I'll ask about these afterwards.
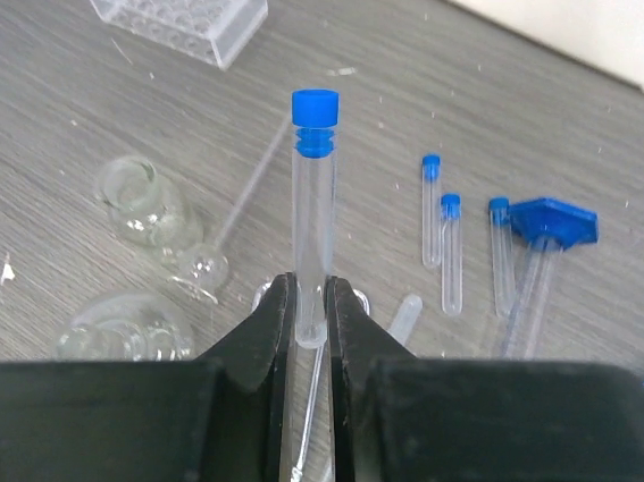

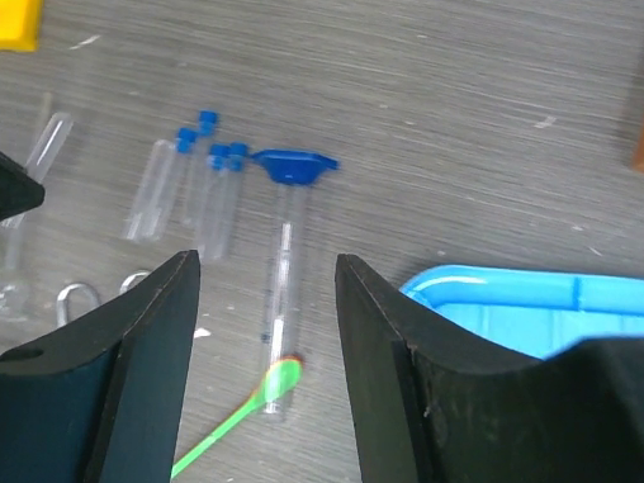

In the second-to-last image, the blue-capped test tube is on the right.
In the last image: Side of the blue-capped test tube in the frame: left.
